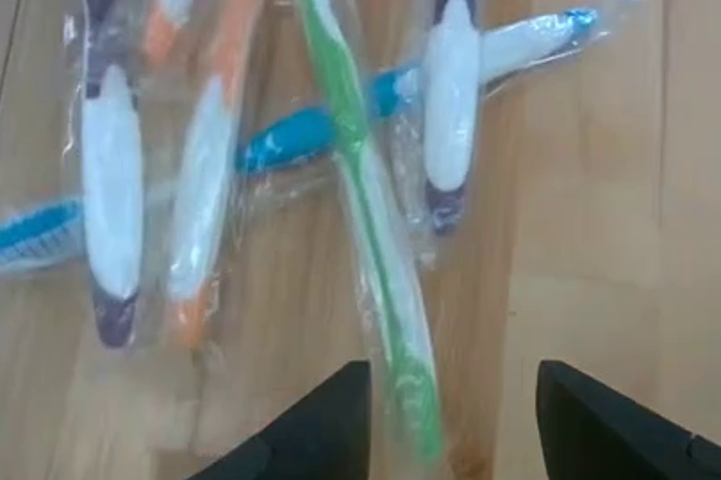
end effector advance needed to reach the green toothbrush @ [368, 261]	5.1 cm
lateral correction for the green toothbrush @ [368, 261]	left
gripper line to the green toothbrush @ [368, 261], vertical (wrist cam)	up by 0.8 cm
